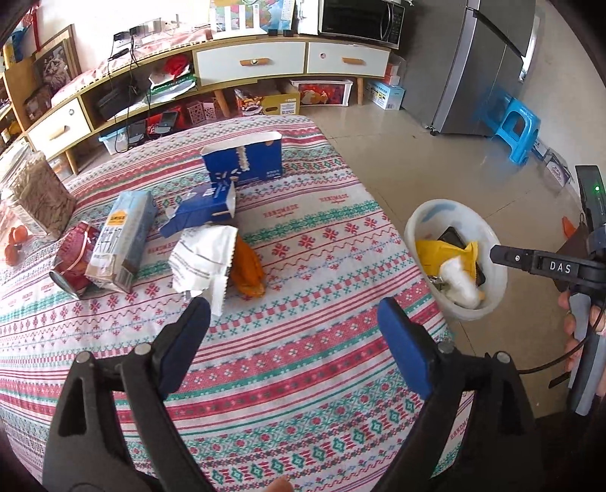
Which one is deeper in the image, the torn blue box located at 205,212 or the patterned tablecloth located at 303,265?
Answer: patterned tablecloth
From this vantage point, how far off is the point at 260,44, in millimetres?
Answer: 704
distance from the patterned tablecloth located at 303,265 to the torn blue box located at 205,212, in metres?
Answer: 0.105
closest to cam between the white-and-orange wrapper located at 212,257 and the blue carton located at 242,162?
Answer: white-and-orange wrapper
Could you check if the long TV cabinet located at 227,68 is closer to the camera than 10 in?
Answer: Nope
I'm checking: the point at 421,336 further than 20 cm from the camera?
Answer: Nope
